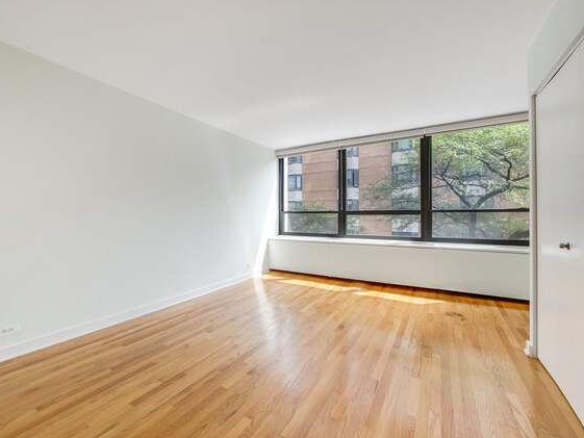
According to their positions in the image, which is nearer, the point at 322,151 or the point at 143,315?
the point at 143,315

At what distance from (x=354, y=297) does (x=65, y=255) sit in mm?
3443

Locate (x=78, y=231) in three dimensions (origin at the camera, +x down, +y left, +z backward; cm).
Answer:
(12, 211, -254)

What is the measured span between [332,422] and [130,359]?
1700 millimetres

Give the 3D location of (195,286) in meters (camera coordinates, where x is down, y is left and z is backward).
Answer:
(0.97, 1.40, -3.79)

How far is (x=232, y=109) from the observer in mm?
3479

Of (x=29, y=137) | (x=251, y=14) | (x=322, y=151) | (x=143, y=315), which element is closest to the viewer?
(x=251, y=14)

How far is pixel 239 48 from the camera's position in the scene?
223 cm

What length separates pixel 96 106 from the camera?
2.66m

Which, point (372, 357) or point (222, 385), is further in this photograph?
point (372, 357)

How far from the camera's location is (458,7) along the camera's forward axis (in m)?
1.90

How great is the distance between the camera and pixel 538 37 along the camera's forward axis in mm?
2180

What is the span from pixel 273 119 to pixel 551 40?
2.81m

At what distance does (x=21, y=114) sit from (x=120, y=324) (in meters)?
2.20

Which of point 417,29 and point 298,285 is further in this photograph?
point 298,285

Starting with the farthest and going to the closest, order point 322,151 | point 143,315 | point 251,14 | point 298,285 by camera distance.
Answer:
point 322,151 → point 298,285 → point 143,315 → point 251,14

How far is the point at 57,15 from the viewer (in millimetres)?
1770

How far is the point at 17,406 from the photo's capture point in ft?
5.28

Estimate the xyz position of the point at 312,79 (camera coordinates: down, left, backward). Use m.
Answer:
(-1.43, -0.20, -2.78)

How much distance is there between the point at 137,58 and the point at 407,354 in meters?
3.48

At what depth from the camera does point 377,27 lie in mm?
2050

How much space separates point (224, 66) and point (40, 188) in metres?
1.99

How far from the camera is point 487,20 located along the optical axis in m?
2.04
